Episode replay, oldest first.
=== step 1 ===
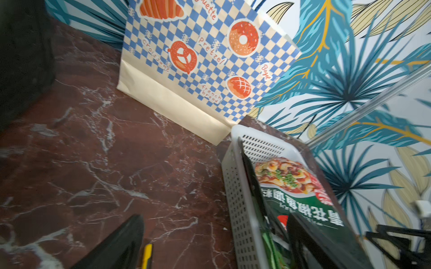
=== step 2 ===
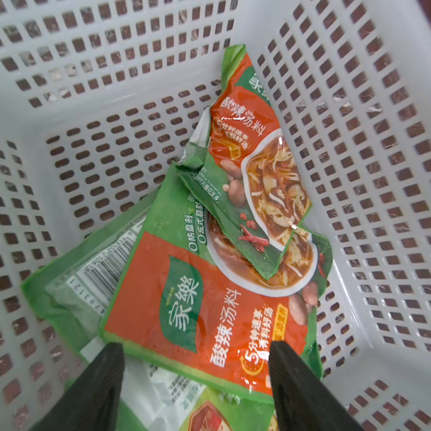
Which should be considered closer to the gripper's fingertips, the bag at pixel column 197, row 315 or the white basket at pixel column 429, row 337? The bag
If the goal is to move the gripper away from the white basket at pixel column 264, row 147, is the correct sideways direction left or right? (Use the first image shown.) Left
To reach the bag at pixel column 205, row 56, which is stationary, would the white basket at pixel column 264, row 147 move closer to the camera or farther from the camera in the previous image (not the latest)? Closer
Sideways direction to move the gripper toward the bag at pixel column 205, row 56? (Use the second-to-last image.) Left
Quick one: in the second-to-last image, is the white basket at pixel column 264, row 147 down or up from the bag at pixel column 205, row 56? Down
